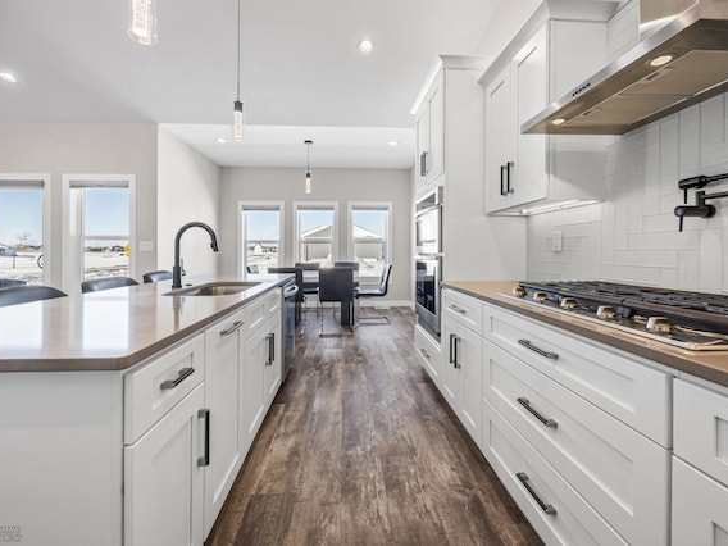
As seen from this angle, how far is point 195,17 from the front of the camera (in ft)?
9.64

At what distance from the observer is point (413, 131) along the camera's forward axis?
15.4 ft

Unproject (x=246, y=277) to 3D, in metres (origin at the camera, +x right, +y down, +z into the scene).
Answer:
(-0.98, 0.04, 2.85)

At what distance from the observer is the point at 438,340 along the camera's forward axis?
247cm

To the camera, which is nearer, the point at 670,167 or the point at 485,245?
the point at 670,167

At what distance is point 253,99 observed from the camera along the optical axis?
3.87m

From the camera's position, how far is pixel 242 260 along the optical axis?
22.2 ft

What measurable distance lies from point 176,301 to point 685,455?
158cm

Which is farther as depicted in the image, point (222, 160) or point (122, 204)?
point (222, 160)

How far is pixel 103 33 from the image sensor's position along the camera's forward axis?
314 cm

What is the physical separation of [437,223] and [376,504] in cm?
173

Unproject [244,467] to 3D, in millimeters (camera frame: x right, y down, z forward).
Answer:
(-591, 954, 1681)

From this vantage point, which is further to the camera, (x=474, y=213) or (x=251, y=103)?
(x=251, y=103)

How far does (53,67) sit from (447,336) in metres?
4.73

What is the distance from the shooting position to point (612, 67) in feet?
3.74

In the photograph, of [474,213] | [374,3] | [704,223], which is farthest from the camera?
[374,3]

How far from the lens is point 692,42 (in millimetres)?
973

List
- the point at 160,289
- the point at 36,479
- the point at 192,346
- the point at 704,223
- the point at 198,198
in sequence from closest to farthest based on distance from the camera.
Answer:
1. the point at 36,479
2. the point at 192,346
3. the point at 704,223
4. the point at 160,289
5. the point at 198,198

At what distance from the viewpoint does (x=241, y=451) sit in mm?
1558

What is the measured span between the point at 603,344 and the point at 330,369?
8.29 ft

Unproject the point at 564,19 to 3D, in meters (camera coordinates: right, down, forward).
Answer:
(0.98, -1.24, 1.72)

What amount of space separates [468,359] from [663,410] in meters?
1.18

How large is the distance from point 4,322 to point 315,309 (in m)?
5.70
